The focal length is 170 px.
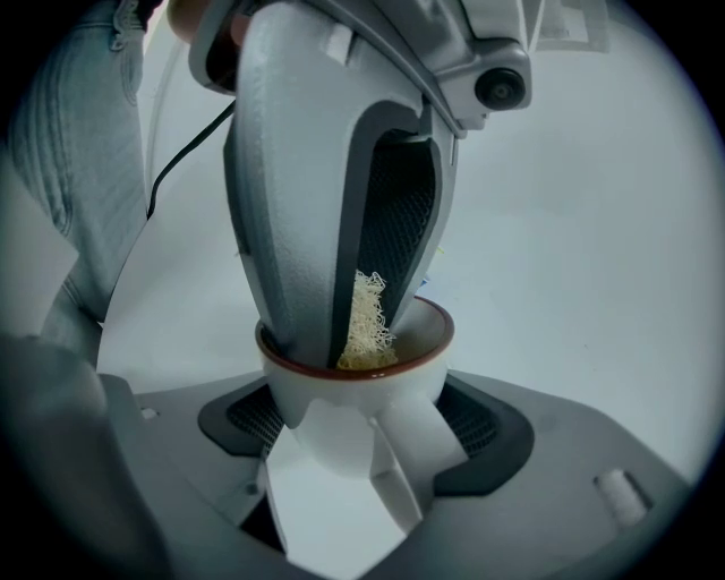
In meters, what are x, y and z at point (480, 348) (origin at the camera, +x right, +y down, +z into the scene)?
(0.299, 0.149, 0.364)

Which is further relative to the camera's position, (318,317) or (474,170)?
(474,170)

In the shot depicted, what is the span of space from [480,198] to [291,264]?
0.531 meters

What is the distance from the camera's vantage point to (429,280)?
487mm

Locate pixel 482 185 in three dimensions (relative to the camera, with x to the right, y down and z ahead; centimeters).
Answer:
(33.3, -28.5, 37.1)

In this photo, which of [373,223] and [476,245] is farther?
[476,245]

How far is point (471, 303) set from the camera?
393mm

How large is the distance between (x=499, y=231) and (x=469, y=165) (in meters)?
0.227

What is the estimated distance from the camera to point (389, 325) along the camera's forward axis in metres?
0.090

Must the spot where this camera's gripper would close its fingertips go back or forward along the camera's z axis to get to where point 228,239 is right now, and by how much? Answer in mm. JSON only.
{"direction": "forward", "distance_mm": 215}

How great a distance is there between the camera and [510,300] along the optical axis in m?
0.323

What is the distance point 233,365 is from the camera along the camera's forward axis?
9.81 inches

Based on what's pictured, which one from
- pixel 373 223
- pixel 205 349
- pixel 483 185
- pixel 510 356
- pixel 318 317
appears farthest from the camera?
pixel 483 185

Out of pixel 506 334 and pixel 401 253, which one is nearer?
pixel 401 253

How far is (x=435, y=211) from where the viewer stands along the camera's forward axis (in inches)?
3.29

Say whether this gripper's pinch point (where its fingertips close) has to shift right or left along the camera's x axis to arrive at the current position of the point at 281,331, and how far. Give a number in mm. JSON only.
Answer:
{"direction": "left", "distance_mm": 22}

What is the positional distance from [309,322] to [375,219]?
0.242 ft

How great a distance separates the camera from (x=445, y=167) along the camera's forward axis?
0.076 meters

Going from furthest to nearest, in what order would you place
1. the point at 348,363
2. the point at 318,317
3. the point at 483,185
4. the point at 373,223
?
the point at 483,185 → the point at 373,223 → the point at 348,363 → the point at 318,317

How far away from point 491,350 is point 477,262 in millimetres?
223

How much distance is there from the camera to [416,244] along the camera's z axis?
93mm

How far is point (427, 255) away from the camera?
9.6cm

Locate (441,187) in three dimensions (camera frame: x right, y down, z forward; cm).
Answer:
(4.3, -5.4, 7.9)

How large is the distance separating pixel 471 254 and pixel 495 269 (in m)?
0.073

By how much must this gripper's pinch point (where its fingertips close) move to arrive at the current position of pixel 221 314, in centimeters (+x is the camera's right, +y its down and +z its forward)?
(-25.9, -0.4, 16.6)

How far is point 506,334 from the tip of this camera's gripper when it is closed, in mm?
412

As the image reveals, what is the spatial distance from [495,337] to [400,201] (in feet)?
1.392
